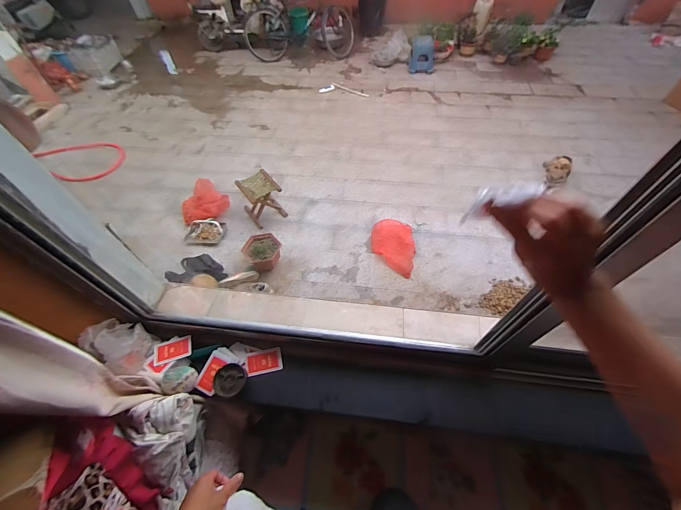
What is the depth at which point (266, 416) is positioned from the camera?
32.23 inches

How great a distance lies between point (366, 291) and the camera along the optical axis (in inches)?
75.48

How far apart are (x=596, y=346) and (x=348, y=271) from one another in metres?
1.708

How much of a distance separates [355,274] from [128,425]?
4.996 feet

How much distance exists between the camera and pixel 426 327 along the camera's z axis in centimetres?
87.0

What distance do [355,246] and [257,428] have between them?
1.494 metres

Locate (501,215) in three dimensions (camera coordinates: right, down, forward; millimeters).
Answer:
(174, -42, 326)

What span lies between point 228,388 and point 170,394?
11.5 centimetres

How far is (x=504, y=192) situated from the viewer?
12.55 inches

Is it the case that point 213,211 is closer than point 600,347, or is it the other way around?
point 600,347

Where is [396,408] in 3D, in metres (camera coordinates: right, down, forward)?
(0.135, 0.368, 0.725)

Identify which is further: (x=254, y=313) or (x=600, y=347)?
(x=254, y=313)

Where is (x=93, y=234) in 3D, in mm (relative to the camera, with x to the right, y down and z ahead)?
(-520, -44, 637)

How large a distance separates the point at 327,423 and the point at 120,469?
50.6cm

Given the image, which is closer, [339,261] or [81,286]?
[81,286]

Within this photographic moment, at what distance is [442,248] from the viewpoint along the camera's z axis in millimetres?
2223

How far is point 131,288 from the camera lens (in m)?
0.737

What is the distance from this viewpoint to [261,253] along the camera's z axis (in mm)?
1873

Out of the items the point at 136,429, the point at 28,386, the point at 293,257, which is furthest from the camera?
the point at 293,257

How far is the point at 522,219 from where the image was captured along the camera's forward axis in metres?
0.315

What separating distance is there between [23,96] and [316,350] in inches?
84.67

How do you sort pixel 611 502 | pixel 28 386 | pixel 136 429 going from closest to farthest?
pixel 28 386 → pixel 136 429 → pixel 611 502

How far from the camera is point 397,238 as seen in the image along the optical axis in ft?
6.877
